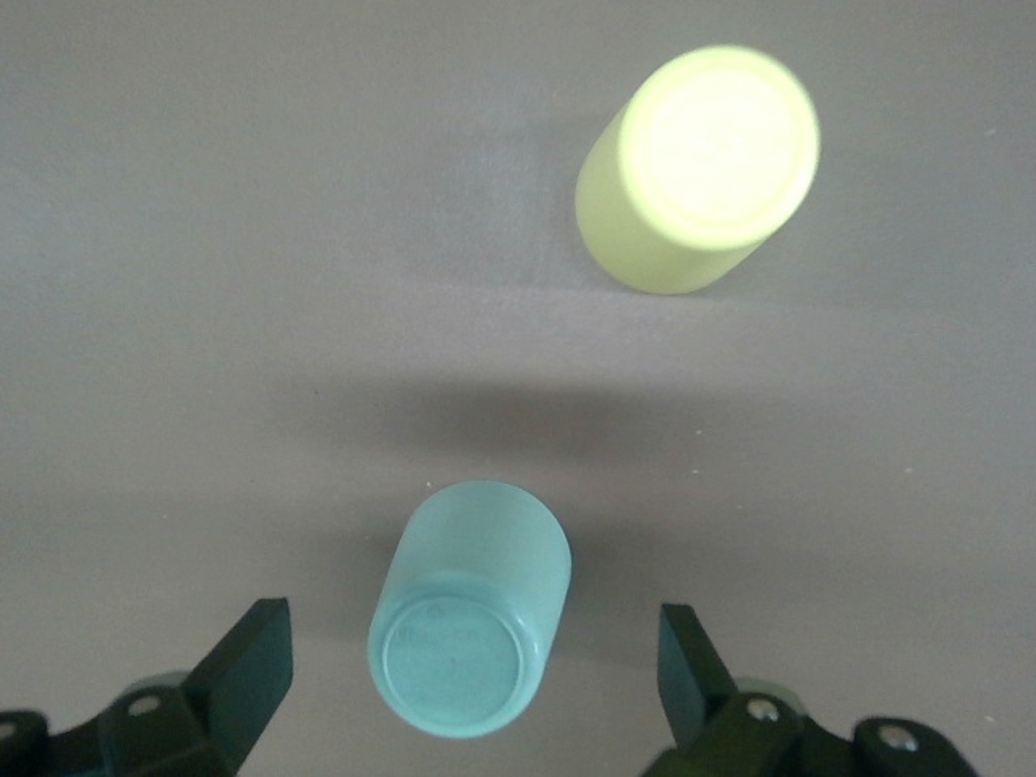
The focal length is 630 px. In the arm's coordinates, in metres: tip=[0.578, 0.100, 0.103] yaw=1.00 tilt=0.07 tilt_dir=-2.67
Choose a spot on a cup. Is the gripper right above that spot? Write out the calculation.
Cup: at (470, 624)
Spot straight below the gripper: (494, 567)
Offset right in the picture ~ -0.007 m
Offset up in the picture ~ -0.014 m
Picture right, in the arm's axes = (cos(yaw), sin(yaw)) = (cos(1.00), sin(1.00)) = (0.540, 0.841)
Picture up, in the arm's axes = (-sin(yaw), cos(yaw)) = (-0.841, 0.540)
Move = offset right * picture right + offset up * picture up = -0.007 * (0.540, 0.841) + (-0.014) * (-0.841, 0.540) = (0.008, -0.013) m
Goal = tip + move = (0.578, 0.100) + (0.008, -0.013) = (0.586, 0.087) m
Length of the move = sqrt(0.008**2 + (-0.013)**2) = 0.015 m
Lined up (within 0.02 m)? 0.015 < 0.02, so yes
